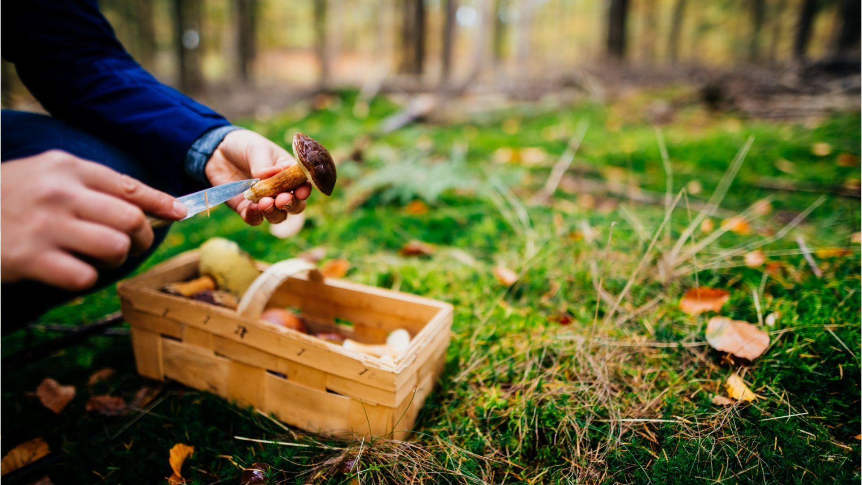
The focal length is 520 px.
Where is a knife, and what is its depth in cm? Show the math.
Location: (205, 199)
Endpoints: (150, 222), (259, 178)
Size in the image = sqrt((259 - 150)**2 + (222 - 178)**2) = 118 px
Actual size ~ 10.1 cm
Depth = focal length * actual size / size in the image = 520 * 10.1 / 118 = 44.5 cm
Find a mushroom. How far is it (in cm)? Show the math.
Location: (299, 172)
Endpoints: (246, 198), (331, 155)
Size in the image = sqrt((331 - 246)**2 + (198 - 155)**2) = 95 px
Actual size ~ 8.7 cm
Depth = focal length * actual size / size in the image = 520 * 8.7 / 95 = 47.6 cm
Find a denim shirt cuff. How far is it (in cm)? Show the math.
Location: (204, 152)
Endpoints: (189, 176), (228, 124)
Size in the image = sqrt((228 - 189)**2 + (176 - 124)**2) = 65 px
Actual size ~ 7.1 cm
Depth = focal length * actual size / size in the image = 520 * 7.1 / 65 = 56.8 cm
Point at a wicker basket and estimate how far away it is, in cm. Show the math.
Location: (293, 354)
Endpoints: (125, 316), (438, 373)
Size in the image = sqrt((438 - 125)**2 + (373 - 316)**2) = 318 px
Actual size ~ 34.5 cm
Depth = focal length * actual size / size in the image = 520 * 34.5 / 318 = 56.4 cm
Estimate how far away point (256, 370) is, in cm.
56.1
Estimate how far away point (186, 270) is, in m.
0.70
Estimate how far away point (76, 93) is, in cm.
57.9
